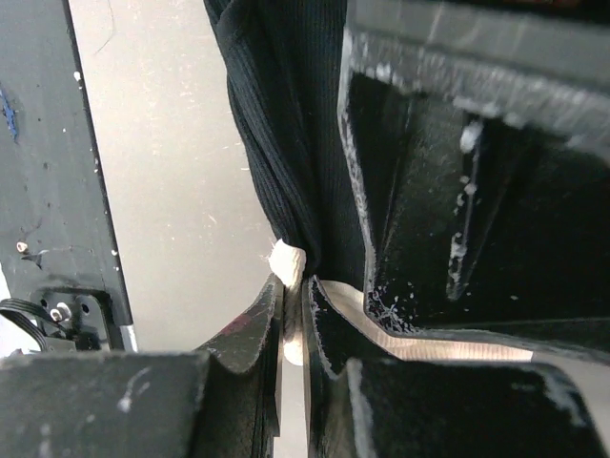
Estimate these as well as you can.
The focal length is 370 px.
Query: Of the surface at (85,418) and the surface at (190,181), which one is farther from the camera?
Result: I'd go with the surface at (190,181).
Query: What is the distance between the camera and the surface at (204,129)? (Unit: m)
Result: Maybe 0.184 metres.
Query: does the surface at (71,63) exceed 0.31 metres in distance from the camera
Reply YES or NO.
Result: NO
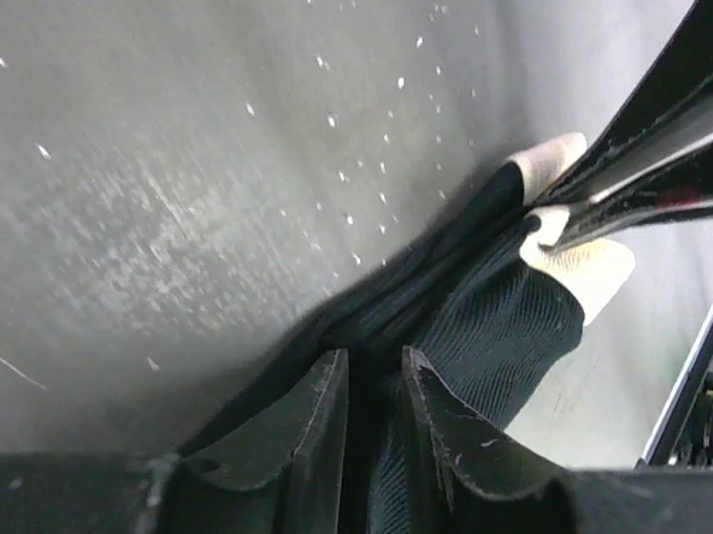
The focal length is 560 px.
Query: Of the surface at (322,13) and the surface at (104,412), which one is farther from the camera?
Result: I'd go with the surface at (322,13).
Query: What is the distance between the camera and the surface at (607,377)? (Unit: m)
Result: Maybe 0.286 metres.
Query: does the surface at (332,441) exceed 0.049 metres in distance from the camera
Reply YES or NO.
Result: YES
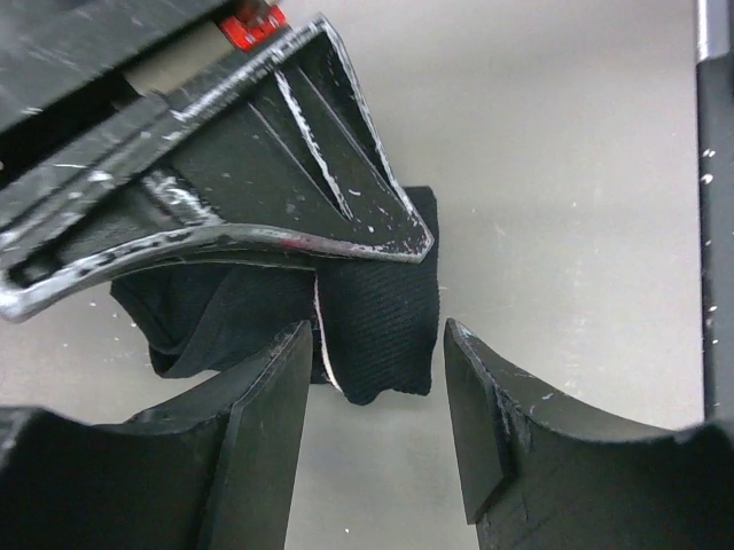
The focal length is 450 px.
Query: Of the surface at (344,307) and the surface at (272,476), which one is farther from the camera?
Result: I'd go with the surface at (344,307).
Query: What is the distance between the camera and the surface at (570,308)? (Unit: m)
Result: Maybe 0.177 metres.
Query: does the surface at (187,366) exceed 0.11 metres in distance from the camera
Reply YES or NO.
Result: YES
